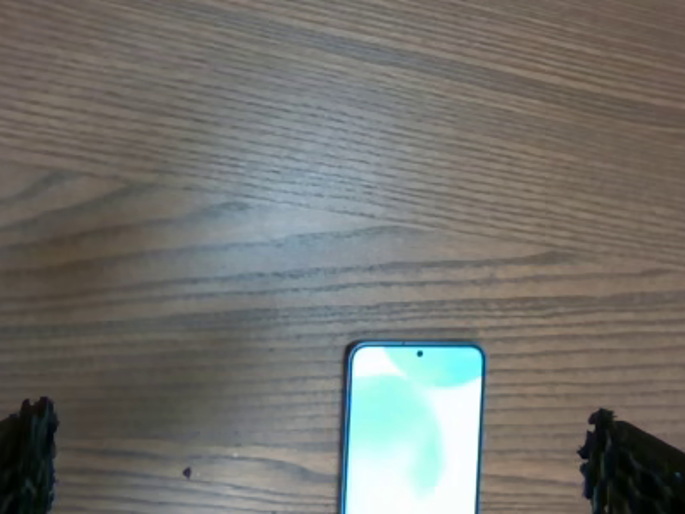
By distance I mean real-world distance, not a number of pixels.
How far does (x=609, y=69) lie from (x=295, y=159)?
195 millimetres

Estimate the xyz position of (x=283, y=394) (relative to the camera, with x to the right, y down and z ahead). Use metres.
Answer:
(-0.029, 0.068, 0.281)

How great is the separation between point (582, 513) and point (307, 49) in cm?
30.2

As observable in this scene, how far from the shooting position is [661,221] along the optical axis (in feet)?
1.114

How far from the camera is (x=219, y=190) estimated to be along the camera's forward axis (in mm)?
270

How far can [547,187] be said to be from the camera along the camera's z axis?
31.8 centimetres

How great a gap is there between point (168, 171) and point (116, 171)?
0.023 meters

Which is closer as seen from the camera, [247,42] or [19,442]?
[19,442]

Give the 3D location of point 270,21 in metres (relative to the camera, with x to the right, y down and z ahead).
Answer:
(-0.036, -0.117, 0.274)

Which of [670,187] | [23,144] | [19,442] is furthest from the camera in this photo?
[670,187]

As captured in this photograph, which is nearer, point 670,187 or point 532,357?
point 532,357

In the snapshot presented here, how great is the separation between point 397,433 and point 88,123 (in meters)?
0.213

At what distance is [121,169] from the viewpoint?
0.257 metres

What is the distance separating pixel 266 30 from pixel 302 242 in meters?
0.107

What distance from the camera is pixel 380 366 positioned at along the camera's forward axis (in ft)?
0.936

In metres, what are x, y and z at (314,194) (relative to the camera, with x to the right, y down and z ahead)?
(-0.014, -0.032, 0.282)

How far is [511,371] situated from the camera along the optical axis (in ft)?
1.033

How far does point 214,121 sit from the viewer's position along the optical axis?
26.8 cm

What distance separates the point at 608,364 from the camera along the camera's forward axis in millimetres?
332

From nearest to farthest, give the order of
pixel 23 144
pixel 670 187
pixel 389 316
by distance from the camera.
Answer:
pixel 23 144 → pixel 389 316 → pixel 670 187

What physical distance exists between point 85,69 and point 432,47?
0.571 feet

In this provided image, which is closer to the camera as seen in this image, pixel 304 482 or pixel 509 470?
pixel 304 482

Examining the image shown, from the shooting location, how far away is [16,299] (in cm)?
24.6
